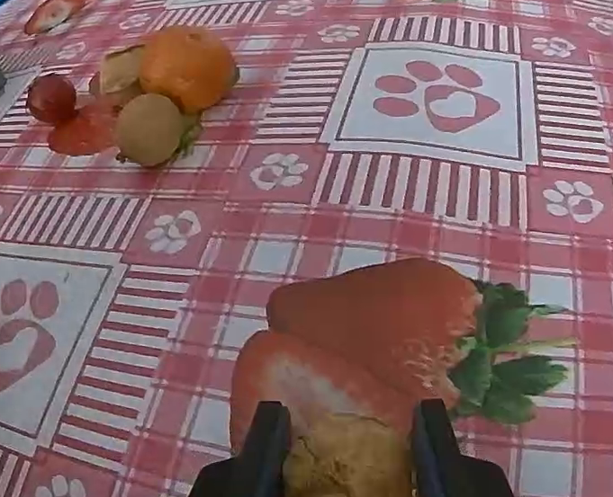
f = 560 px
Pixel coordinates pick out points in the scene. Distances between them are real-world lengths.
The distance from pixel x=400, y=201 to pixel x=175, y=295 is 74 millimetres.
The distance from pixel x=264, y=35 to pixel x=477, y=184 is 137 millimetres.
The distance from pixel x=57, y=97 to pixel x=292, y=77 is 107 millimetres.
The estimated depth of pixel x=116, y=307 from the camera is 164 millimetres.
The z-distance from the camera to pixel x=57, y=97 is 227 millimetres.
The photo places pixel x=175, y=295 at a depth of 162 millimetres.
